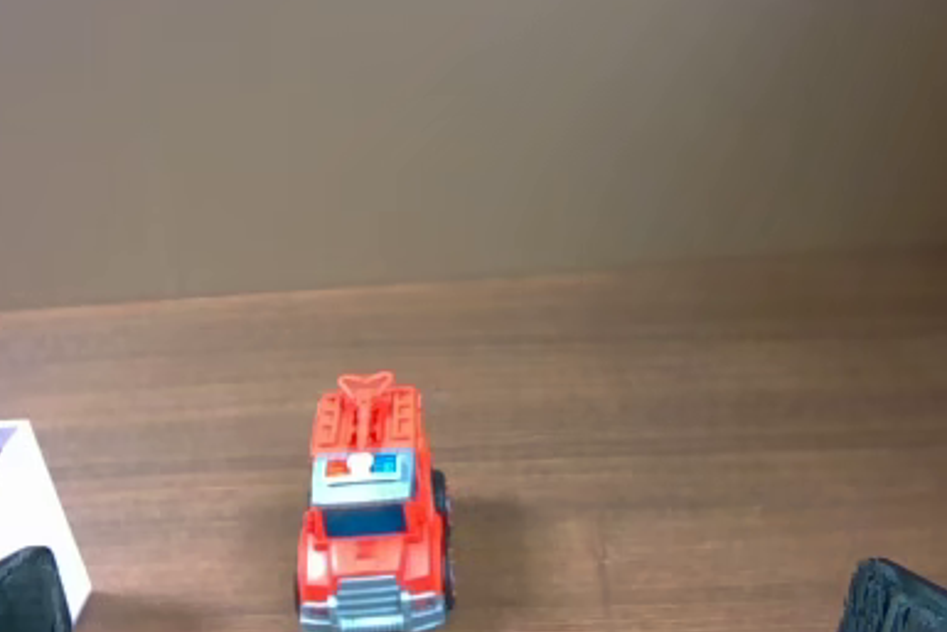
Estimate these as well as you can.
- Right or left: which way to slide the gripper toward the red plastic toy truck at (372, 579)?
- Left
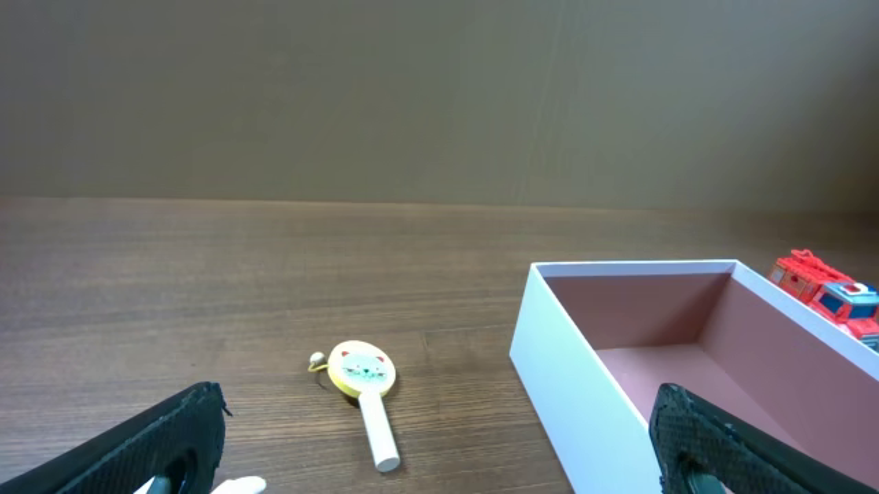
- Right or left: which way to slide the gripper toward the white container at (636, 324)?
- Right
